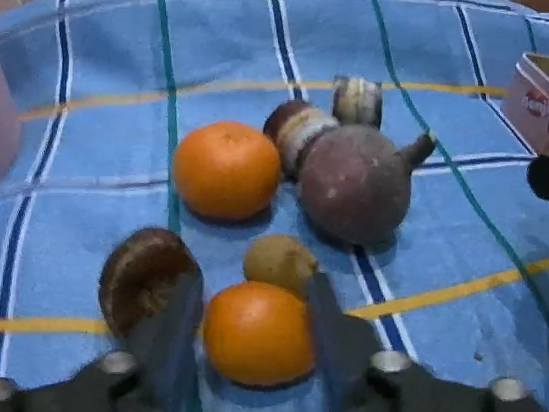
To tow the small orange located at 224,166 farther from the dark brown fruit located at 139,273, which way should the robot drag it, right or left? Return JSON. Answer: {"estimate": "right"}
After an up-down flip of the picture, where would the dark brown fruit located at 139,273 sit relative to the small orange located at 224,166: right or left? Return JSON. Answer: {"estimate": "left"}
